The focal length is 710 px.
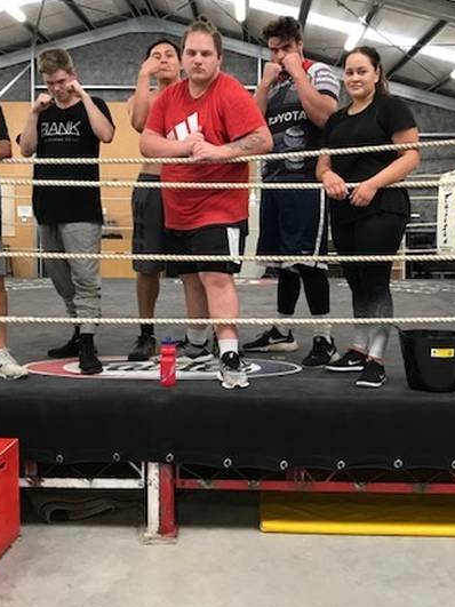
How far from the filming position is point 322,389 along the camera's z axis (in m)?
2.39

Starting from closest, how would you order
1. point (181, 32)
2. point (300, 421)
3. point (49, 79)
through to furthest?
1. point (300, 421)
2. point (49, 79)
3. point (181, 32)

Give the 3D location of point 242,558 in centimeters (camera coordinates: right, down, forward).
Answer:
(5, 78, 223)

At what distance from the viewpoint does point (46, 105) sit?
2856 millimetres

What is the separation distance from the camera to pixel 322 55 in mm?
11862

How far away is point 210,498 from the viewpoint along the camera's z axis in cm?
272

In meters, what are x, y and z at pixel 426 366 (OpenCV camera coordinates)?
(0.65, 0.20, 2.35)

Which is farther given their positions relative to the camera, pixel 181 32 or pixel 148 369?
pixel 181 32

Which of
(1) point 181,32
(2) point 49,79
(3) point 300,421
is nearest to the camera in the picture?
(3) point 300,421

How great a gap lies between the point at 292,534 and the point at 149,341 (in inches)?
39.9

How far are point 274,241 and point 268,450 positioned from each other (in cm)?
97

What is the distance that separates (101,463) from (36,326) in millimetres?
1425

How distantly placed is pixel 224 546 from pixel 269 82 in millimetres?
1760

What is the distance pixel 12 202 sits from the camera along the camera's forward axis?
11418 mm

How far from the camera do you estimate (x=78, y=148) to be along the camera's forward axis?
2.82m

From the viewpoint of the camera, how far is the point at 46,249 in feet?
9.50

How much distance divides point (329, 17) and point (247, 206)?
8100 mm

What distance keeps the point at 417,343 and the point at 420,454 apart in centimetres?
35

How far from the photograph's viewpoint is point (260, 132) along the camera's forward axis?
234cm

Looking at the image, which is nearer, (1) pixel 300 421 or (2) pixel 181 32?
(1) pixel 300 421

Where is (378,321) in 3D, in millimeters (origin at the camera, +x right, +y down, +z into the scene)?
(515, 61, 2437)

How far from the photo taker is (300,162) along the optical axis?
9.21 feet
